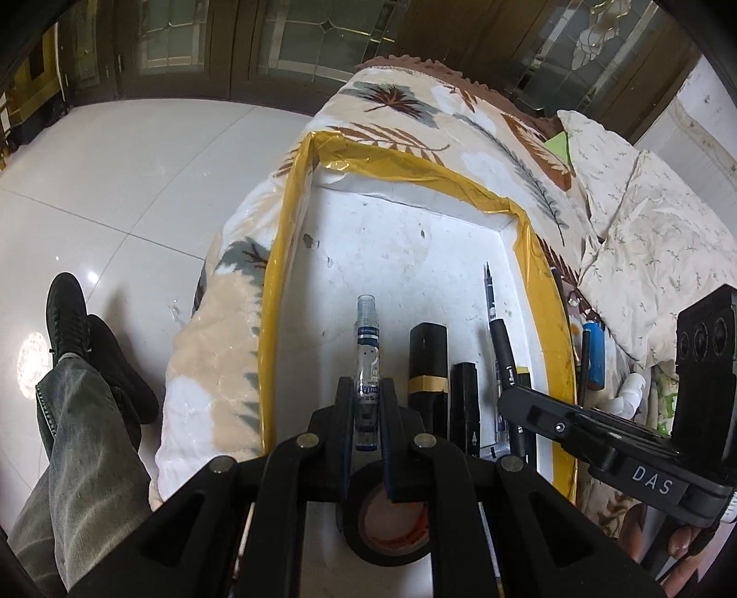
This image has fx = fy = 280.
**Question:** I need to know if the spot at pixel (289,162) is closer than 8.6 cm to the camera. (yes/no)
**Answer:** no

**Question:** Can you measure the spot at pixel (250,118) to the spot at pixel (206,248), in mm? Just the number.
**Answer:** 676

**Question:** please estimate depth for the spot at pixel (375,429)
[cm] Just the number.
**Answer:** 10.9

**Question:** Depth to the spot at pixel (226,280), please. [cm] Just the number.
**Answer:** 16.2

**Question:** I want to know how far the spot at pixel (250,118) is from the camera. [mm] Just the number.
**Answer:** 868

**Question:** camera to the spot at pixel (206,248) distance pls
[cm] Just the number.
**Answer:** 60.3

